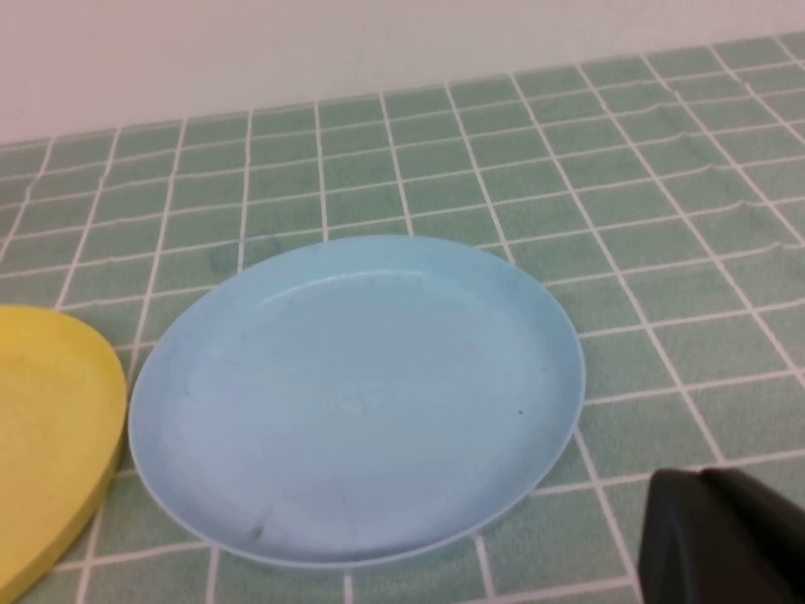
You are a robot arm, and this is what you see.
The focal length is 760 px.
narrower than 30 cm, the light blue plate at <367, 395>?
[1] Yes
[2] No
1
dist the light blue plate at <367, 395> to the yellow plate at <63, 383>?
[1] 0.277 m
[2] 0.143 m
2
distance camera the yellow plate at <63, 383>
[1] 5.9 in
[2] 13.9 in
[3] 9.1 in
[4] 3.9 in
2
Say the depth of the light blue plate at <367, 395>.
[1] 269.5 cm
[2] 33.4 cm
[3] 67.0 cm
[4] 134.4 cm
2
